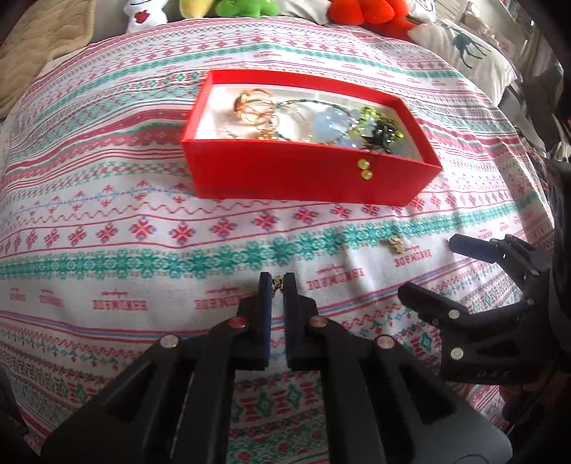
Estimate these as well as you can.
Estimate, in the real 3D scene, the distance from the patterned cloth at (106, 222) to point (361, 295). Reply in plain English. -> The distance separating the patterned cloth at (106, 222) and point (361, 295) is roughly 7.1 inches.
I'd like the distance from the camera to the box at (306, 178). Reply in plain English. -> The box at (306, 178) sits 5.4 inches from the camera.
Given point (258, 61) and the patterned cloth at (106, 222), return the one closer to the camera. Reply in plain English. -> Of point (258, 61) and the patterned cloth at (106, 222), the one in front from the camera's view is the patterned cloth at (106, 222).
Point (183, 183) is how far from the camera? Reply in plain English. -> From the lens, point (183, 183) is about 6.0 inches away.
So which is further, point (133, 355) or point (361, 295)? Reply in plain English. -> Of point (133, 355) and point (361, 295), the one sitting further away is point (361, 295).
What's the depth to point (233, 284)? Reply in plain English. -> Relative to the camera, point (233, 284) sits at a depth of 5.0 inches.
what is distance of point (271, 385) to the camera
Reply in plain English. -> The distance between the lens and point (271, 385) is 4.0 inches.
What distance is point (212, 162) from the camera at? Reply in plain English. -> Along the camera's viewing axis, point (212, 162) is 4.8 inches out.
